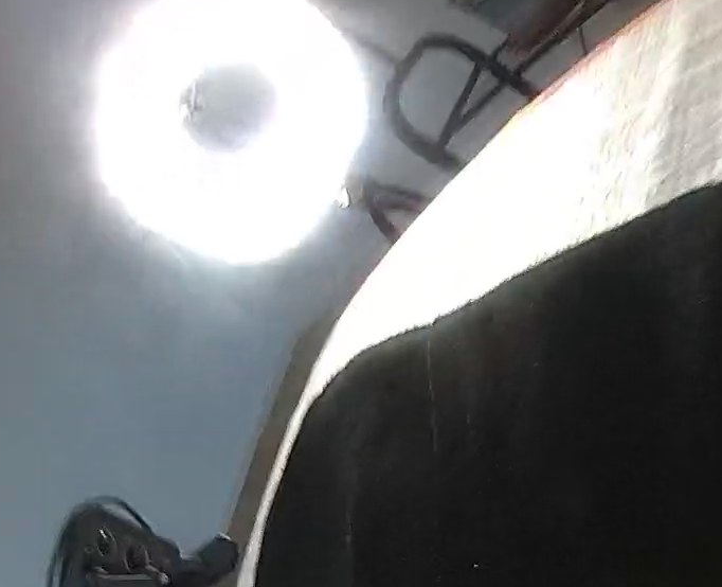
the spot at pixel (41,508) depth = 2.4 m.
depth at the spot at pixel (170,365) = 2.7 m.
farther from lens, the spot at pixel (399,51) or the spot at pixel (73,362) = The spot at pixel (73,362).
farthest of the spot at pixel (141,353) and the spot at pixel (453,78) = The spot at pixel (141,353).
